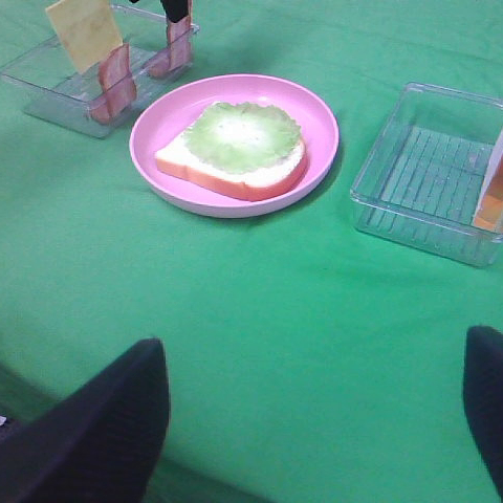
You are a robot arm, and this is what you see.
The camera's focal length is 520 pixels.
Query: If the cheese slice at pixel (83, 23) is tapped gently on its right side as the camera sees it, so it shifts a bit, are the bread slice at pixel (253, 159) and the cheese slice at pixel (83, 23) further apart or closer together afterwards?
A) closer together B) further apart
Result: B
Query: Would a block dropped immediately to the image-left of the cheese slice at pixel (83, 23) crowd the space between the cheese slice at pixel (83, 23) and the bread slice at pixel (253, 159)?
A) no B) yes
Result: A
